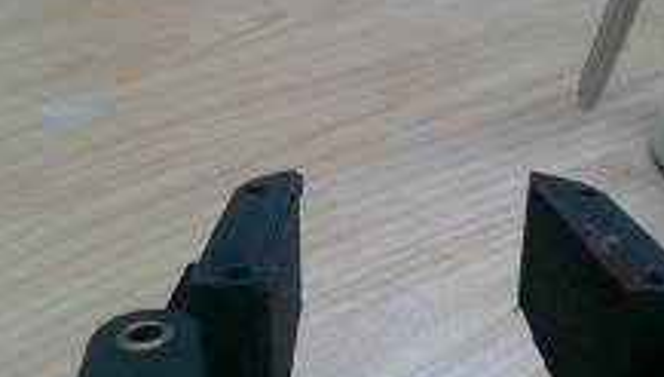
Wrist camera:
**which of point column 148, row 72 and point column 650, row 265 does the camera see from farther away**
point column 148, row 72

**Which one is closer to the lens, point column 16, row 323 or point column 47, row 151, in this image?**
point column 16, row 323

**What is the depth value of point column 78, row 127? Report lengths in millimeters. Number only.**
238

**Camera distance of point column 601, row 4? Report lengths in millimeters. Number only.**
344

